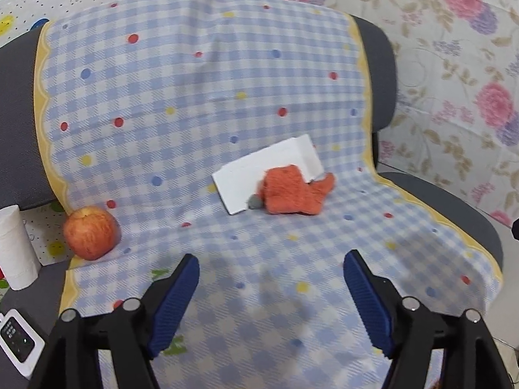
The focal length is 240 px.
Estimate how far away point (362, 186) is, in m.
0.437
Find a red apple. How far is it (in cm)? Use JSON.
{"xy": [91, 232], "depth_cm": 23.8}
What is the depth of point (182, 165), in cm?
31.8
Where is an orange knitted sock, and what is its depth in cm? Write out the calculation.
Position in the image: (295, 193)
Opposite edges: (290, 214), (300, 170)
Size in pixels = sqrt((300 - 290)**2 + (214 - 170)**2) = 45 px
True size ~ 6.3 cm
Depth = focal length * true size / size in pixels = 240 * 6.3 / 45 = 33.6 cm
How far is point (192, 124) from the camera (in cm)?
30.3
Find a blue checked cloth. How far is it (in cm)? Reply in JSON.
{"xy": [202, 91], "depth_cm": 29.6}
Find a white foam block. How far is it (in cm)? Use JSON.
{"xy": [256, 172], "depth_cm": 36.6}
